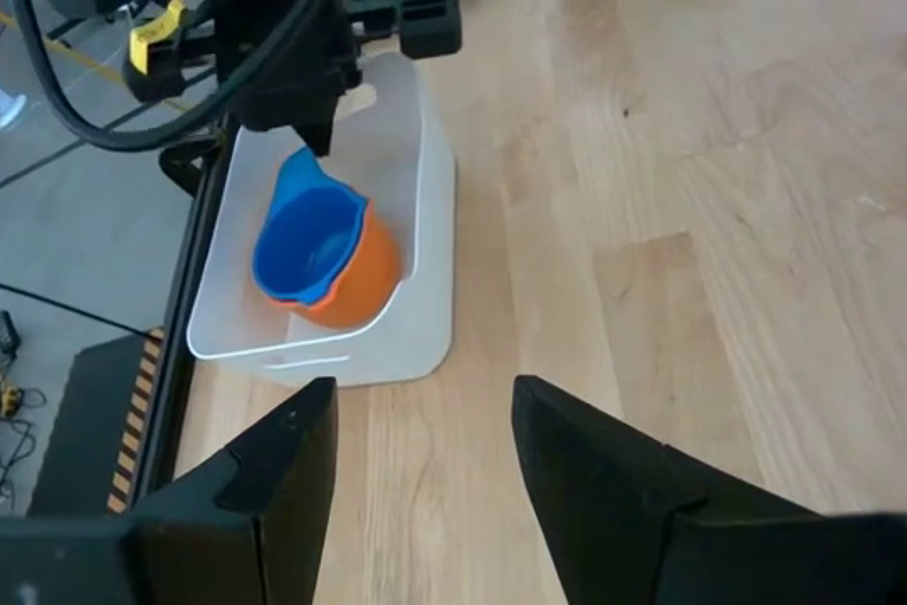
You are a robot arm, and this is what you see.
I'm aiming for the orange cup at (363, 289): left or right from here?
left
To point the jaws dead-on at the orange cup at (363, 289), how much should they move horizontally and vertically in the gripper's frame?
0.8 inches to the left, 1.7 inches down
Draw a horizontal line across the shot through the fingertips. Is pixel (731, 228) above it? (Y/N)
Y
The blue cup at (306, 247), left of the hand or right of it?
left
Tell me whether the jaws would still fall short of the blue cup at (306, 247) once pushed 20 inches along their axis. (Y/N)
N
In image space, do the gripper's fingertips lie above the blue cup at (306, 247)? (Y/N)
N
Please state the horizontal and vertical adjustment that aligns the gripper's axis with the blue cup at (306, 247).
2.4 inches to the left, 1.2 inches down
